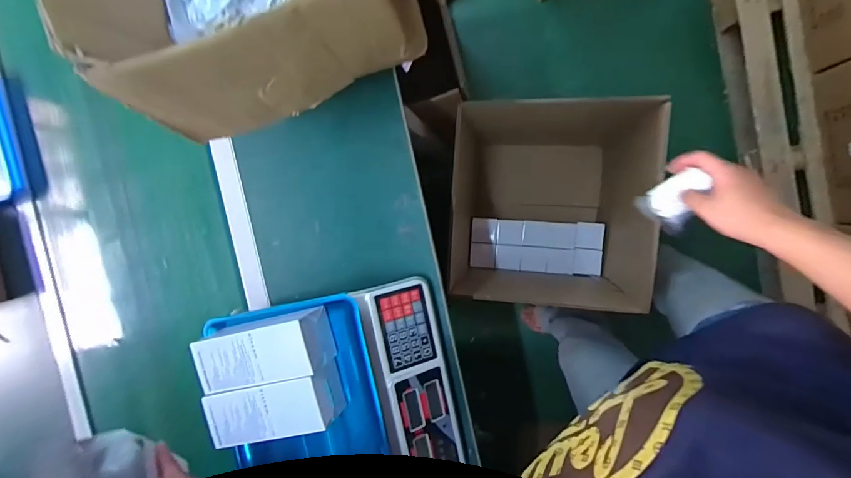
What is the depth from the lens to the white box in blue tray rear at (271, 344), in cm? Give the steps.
Edges: (196, 367), (332, 337)
Real size across the view ≈ 18.5 cm
Apparent size = √((332 - 196)² + (367 - 337)²) = 139 px
Focal length ≈ 410 px
Depth = focal length × real size / apparent size = 410 × 18.5 / 139 = 54.6 cm
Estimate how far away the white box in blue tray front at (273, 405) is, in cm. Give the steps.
Edges: (209, 428), (344, 394)
Real size across the view ≈ 18.7 cm
Apparent size = √((344 - 209)² + (428 - 394)²) = 139 px
Depth = focal length × real size / apparent size = 410 × 18.7 / 139 = 55.2 cm
